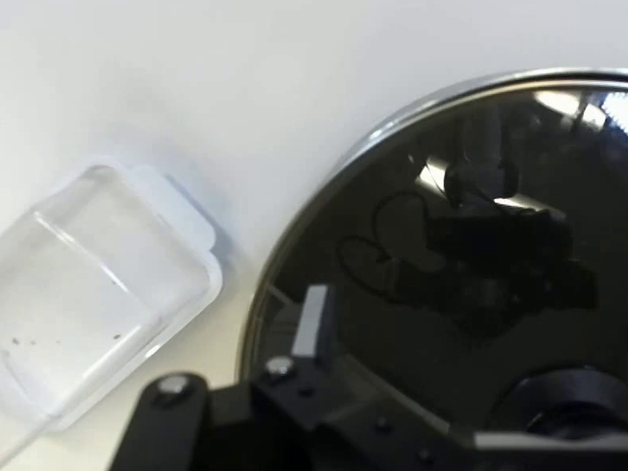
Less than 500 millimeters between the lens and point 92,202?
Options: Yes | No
Yes
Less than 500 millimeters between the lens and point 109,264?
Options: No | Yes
Yes
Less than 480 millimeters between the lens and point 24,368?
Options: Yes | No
Yes
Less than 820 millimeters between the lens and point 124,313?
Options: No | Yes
Yes
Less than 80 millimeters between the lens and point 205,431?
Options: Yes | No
No
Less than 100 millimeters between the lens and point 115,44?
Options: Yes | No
No
